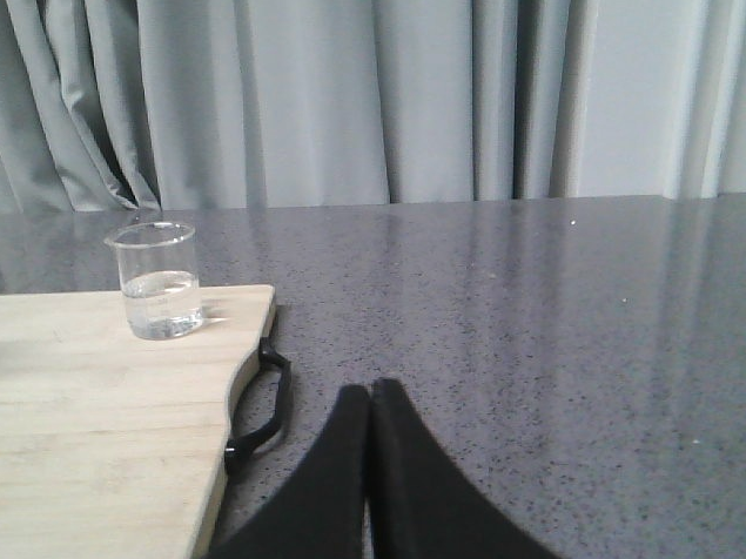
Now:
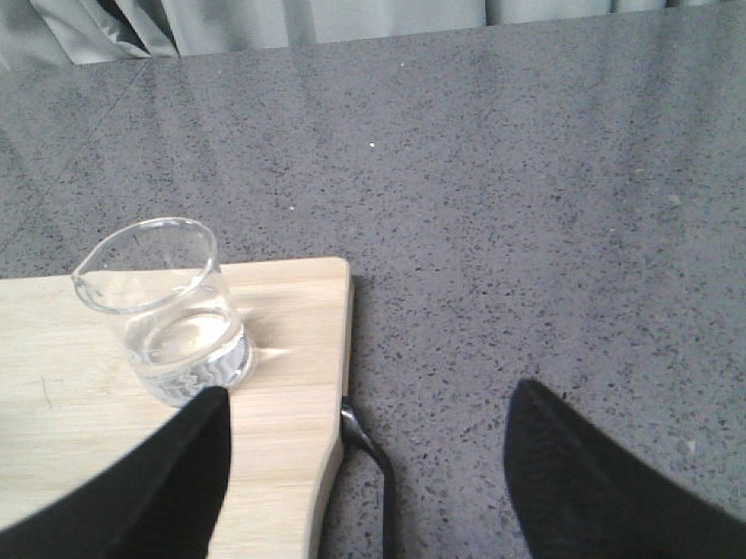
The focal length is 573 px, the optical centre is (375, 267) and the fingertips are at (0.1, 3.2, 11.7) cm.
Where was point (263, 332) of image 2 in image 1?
[212, 312]
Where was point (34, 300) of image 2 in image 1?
[49, 302]
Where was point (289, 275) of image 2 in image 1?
[233, 291]
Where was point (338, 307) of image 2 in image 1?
[264, 303]
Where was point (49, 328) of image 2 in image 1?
[60, 312]
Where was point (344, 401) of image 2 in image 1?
[262, 338]
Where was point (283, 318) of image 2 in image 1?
[227, 307]
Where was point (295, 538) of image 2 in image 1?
[223, 380]
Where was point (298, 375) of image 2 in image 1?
[233, 327]
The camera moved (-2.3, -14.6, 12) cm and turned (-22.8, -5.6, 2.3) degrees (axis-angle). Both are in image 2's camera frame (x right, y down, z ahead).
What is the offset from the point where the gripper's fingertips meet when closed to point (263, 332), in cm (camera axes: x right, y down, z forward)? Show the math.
Match in image 1: (212, 312)
Lens distortion: small
With the camera's turn undone = (212, 312) rotated by (22.8, 5.6, -2.3) degrees = (263, 85)
Disparity in y = 85 - 332 = -247 px
Pixels from centre = 85 - 267 = -182 px
Depth = (focal length · move down - pixels from centre · move ahead) / disparity = (573 · (-14.6) - (-182) · 12) / (-247) = (-8365.8 - (-2184)) / (-247) = -6181.8 / (-247) = 25.0 cm
Right of the camera = (x - centre x) · depth / focal length = (263 - 375) · 25.0 / 573 = -4.9 cm
Down from the camera = (y - centre y) · depth / focal length = (332 - 267) · 25.0 / 573 = 2.8 cm
Offset = (right, down, depth) - fingertips = (-4.9, 2.8, 25.0) - (0.1, 3.2, 11.7) = (-5.0, -0.4, 13.3) cm
Would the fingertips close on that exact spot? no
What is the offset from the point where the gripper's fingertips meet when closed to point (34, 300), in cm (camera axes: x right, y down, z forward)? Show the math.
Match in image 1: (49, 302)
Lens distortion: small
With the camera's turn undone = (49, 302) rotated by (22.8, 5.6, -2.3) degrees = (103, 83)
Disparity in y = 83 - 300 = -217 px
Pixels from centre = 83 - 267 = -184 px
Depth = (focal length · move down - pixels from centre · move ahead) / disparity = (573 · (-14.6) - (-184) · 12) / (-217) = (-8365.8 - (-2208)) / (-217) = -6157.8 / (-217) = 28.4 cm
Right of the camera ≈ -16.7 cm
Down from the camera ≈ 1.6 cm
Offset = (right, down, depth) - fingertips = (-16.7, 1.6, 28.4) - (0.1, 3.2, 11.7) = (-16.8, -1.6, 16.7) cm
Would the fingertips close on that exact spot? no
